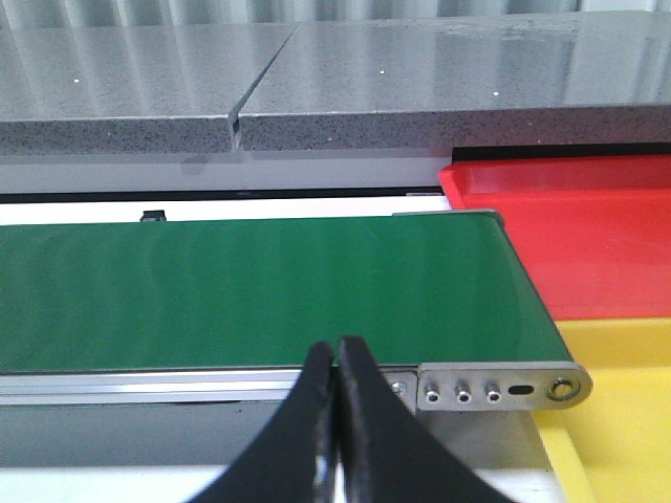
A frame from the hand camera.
Which gripper-frame move puts the fingers right at the yellow tray near (x=606, y=444)?
Options: 14.6 centimetres to the left, then 13.4 centimetres up, then 13.1 centimetres forward | 14.6 centimetres to the right, then 13.4 centimetres down, then 13.1 centimetres forward | 14.6 centimetres to the right, then 13.4 centimetres up, then 13.1 centimetres forward | 14.6 centimetres to the left, then 13.4 centimetres down, then 13.1 centimetres forward

14.6 centimetres to the right, then 13.4 centimetres down, then 13.1 centimetres forward

